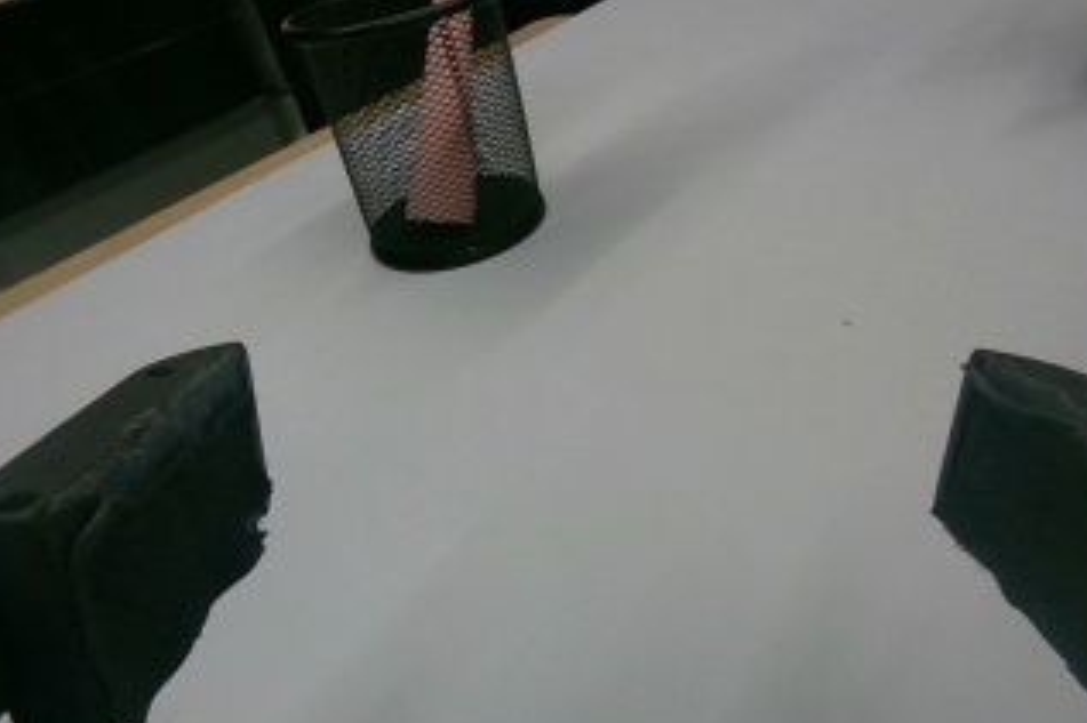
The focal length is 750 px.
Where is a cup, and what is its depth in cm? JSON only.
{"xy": [409, 56], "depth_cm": 26.8}
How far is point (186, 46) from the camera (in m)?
1.670
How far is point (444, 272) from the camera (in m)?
0.320
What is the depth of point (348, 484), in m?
0.225
